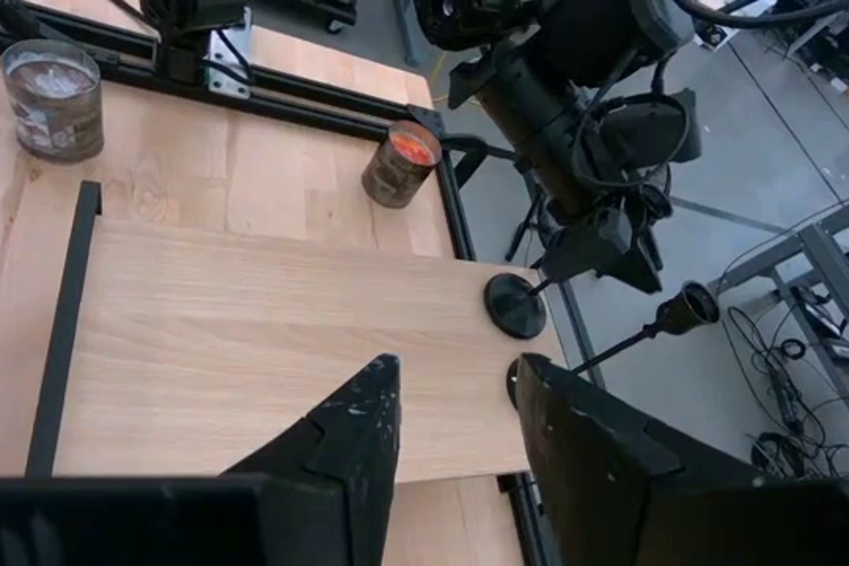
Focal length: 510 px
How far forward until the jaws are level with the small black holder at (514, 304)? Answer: 350 millimeters
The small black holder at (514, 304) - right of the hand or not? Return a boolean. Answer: True
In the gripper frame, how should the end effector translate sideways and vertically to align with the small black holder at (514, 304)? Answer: 90 millimeters right and 128 millimeters down
